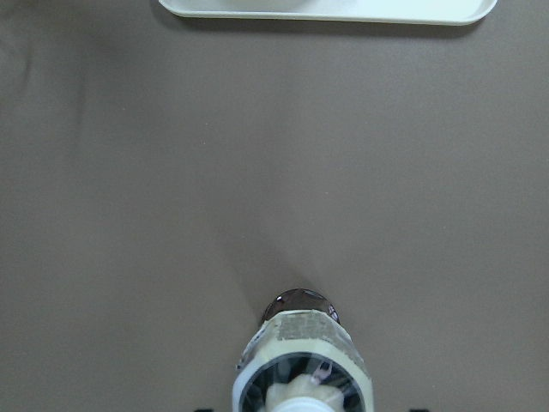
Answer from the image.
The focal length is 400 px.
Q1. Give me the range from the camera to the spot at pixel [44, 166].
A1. The range from the camera to the spot at pixel [44, 166] is 361 millimeters.

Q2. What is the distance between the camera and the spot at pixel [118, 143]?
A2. From the viewpoint of this photo, the spot at pixel [118, 143] is 359 millimeters away.

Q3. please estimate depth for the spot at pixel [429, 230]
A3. The depth of the spot at pixel [429, 230] is 340 millimeters.

